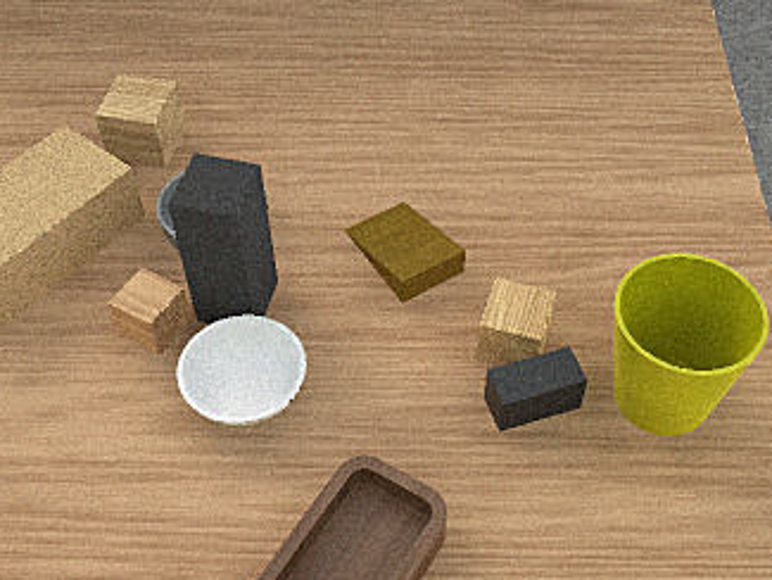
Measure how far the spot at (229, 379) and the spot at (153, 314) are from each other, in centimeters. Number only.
6.3
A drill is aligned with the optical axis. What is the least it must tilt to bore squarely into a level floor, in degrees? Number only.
38
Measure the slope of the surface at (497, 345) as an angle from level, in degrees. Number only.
90
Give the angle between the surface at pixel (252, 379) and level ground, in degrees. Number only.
0
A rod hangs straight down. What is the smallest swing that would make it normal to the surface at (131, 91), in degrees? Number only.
0
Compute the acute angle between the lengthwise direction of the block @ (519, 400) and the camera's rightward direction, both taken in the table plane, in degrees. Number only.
18
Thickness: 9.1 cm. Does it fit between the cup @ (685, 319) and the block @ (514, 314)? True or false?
false
